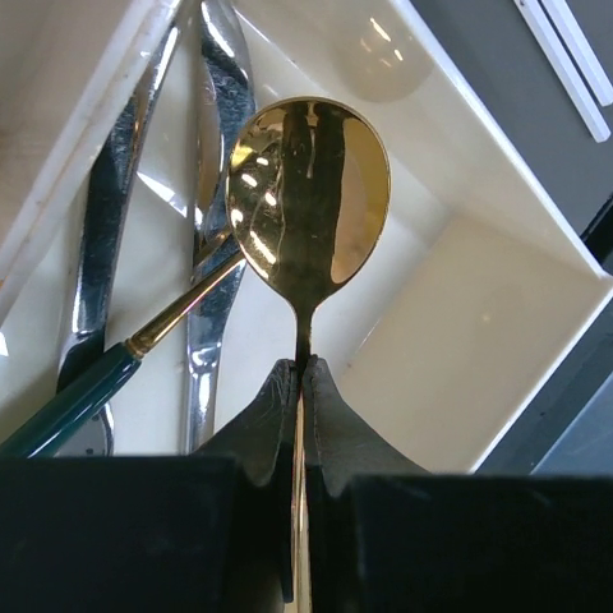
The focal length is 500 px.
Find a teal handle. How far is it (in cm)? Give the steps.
Pixel: (82, 399)
Edge pixels: (55, 396), (81, 425)
Size in pixels = √((81 − 55)² + (425 − 396)²) = 39 px
True size ≈ 1.2 cm
Depth = focal length × true size ÷ size in pixels = 500 × 1.2 ÷ 39 = 15.4 cm
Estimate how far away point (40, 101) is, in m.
0.086
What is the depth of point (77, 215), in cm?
13.8
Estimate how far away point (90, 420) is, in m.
0.170
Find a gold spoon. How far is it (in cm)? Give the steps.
Pixel: (309, 175)
Edge pixels: (227, 192), (362, 265)
Size in pixels = √((362 − 227)² + (265 − 192)²) = 153 px
True size ≈ 3.8 cm
Depth = focal length × true size ÷ size in pixels = 500 × 3.8 ÷ 153 = 12.4 cm
